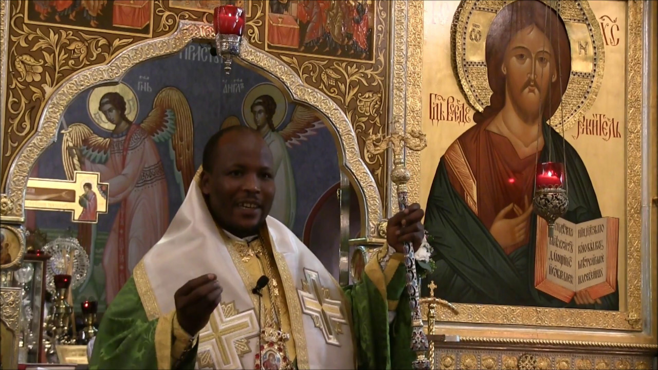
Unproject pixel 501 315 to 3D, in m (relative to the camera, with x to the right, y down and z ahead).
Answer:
(1.49, 1.12, 9.02)

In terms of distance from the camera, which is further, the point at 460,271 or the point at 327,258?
the point at 327,258

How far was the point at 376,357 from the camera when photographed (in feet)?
14.4

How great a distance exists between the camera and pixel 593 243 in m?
9.42

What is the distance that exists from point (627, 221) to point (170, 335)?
21.6 feet

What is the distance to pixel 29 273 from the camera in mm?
7844

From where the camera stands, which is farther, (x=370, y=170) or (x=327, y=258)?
(x=327, y=258)

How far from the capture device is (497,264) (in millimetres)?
9094

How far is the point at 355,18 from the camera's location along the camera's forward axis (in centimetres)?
880

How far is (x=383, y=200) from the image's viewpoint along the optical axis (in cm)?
864

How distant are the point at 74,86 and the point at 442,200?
3195 millimetres

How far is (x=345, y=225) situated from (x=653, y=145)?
3080 mm

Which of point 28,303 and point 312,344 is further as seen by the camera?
point 28,303

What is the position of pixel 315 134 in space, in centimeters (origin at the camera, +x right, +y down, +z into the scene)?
(-15, -56, 1170)

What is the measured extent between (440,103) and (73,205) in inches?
138

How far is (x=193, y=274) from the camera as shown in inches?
168

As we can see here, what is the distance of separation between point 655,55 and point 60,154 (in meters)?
6.43

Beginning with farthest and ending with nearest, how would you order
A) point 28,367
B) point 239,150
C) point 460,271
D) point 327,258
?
point 327,258
point 460,271
point 28,367
point 239,150

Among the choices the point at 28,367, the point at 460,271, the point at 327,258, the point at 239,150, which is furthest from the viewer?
the point at 327,258

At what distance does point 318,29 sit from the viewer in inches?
342

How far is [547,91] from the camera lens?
30.9ft

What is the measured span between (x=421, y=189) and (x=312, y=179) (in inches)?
120

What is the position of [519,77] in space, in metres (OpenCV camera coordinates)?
(1.70, -0.96, 9.37)
